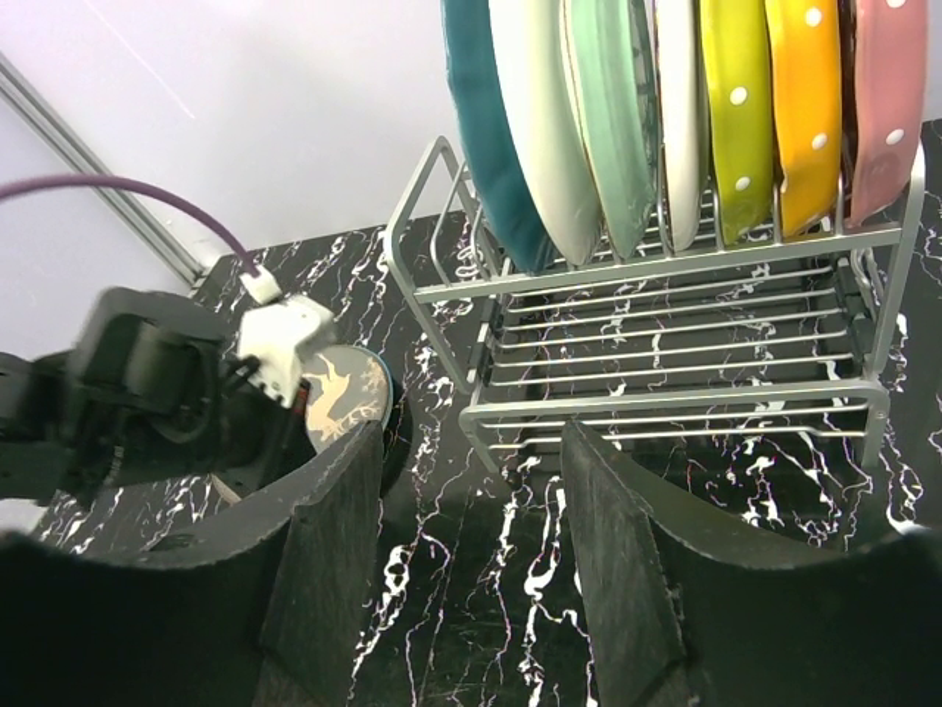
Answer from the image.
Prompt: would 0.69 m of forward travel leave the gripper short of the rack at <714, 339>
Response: no

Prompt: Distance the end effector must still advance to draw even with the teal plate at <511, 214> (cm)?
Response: 18.8 cm

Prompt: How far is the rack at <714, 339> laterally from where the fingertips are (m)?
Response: right by 0.224 m

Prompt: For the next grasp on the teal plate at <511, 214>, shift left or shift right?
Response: right

